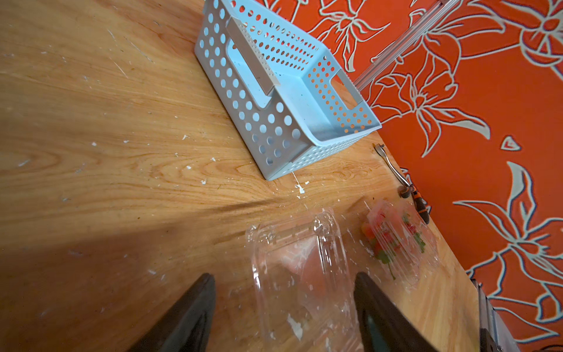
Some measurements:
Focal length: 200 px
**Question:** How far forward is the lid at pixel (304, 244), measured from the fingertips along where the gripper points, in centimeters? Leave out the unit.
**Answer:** 10

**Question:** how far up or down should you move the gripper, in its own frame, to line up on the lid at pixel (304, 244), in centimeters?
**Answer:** down: 8

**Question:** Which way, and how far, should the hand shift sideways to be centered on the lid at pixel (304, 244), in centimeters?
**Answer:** right: 2

